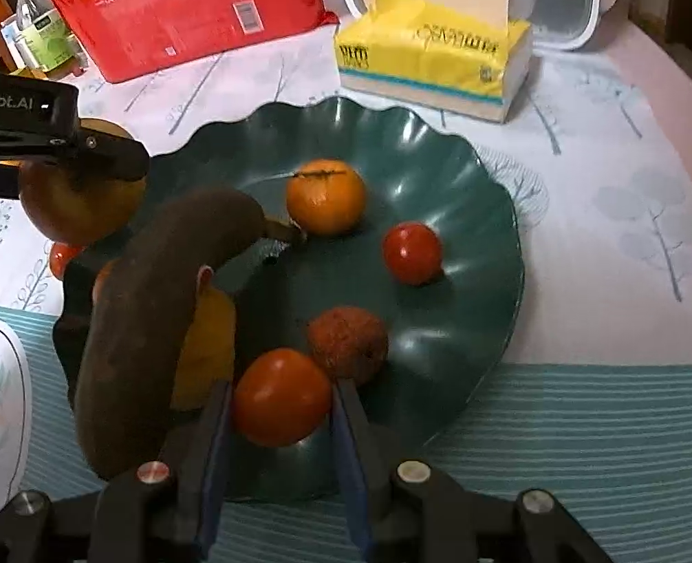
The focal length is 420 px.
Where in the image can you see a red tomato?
(412, 253)

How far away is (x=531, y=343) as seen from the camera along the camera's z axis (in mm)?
178

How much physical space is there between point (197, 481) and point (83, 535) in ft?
0.084

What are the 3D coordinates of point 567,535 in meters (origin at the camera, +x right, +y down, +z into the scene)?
(0.043, 0.046, 0.060)

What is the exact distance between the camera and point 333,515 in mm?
147

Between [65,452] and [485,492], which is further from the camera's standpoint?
[65,452]

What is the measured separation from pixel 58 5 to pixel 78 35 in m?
0.050

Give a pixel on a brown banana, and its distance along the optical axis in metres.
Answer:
[156, 332], 0.118 metres

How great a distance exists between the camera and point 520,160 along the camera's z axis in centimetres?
24.5

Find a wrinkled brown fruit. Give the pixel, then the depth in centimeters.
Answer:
(349, 343), 15.5 centimeters

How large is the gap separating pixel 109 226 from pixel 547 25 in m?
0.404

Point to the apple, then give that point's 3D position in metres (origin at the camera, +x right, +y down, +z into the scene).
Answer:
(80,208), at (-0.119, -0.034, 0.162)

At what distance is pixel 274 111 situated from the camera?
0.267 m

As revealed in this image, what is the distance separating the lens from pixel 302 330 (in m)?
0.190

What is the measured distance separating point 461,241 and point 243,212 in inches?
4.06

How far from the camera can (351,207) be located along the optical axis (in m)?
0.199

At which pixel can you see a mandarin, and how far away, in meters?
[325,195], 0.196 meters

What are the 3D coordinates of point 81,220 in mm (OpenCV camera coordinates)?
(-121, -29, 164)

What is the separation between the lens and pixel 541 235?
0.211 m

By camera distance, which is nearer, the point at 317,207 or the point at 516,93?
the point at 317,207

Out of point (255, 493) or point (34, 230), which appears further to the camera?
point (34, 230)

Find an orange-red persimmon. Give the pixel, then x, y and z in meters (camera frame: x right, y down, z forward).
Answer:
[283, 394], at (-0.016, 0.031, 0.110)

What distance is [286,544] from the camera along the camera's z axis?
0.142 m
